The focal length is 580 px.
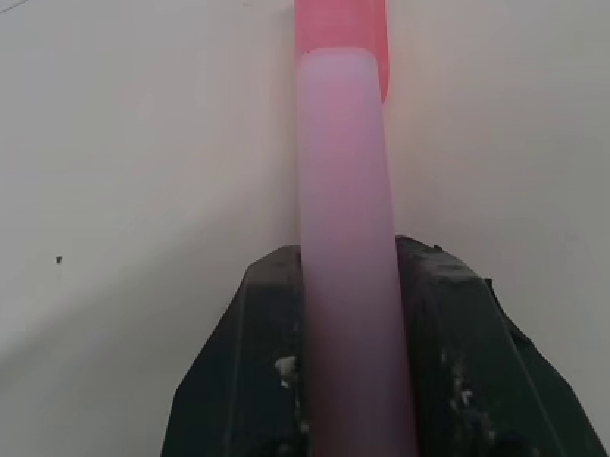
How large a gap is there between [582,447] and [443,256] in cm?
3.2

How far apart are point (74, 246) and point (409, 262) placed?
2.82 inches

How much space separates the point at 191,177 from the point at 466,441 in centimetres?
8.5

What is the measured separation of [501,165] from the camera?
120 mm

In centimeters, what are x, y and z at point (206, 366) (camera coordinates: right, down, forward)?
(-1.1, 1.6, 6.7)

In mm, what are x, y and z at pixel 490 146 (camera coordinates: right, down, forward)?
(39, -17, 123)

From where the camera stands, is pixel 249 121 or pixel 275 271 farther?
pixel 249 121

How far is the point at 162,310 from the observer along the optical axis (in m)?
0.112

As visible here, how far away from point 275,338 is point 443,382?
1.9cm

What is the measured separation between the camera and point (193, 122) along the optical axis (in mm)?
135

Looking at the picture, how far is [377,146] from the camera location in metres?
0.099

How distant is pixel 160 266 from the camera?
0.117 m

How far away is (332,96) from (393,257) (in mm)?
32

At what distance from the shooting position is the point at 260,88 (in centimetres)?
13.7

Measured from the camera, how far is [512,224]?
114 millimetres

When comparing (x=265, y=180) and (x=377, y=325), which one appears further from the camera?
(x=265, y=180)

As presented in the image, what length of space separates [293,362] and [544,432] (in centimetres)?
2.7

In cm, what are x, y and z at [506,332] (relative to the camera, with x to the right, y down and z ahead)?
(2.3, 1.2, 6.7)

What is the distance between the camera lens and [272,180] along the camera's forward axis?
126 mm

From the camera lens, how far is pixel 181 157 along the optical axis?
0.130 m

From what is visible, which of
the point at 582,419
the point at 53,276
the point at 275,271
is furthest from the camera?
the point at 53,276

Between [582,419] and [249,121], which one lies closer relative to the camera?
[582,419]

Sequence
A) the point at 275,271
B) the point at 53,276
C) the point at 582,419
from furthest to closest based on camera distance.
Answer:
1. the point at 53,276
2. the point at 275,271
3. the point at 582,419
